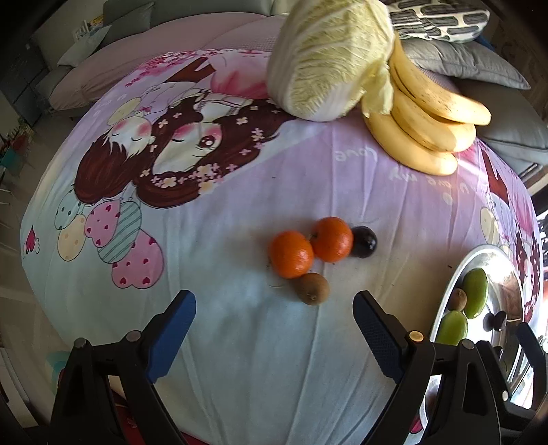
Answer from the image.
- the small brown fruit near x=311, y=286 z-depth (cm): 15
